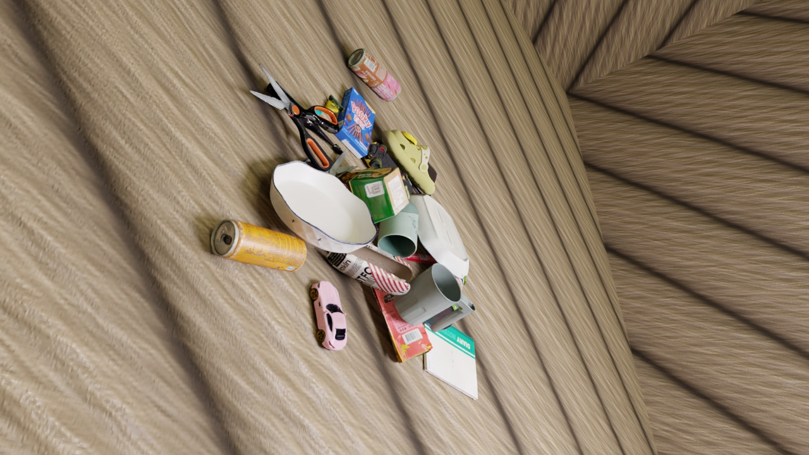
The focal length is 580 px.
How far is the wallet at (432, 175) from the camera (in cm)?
148.4
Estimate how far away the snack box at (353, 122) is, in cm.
128.8
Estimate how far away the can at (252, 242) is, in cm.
88.3
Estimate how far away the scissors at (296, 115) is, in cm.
108.4
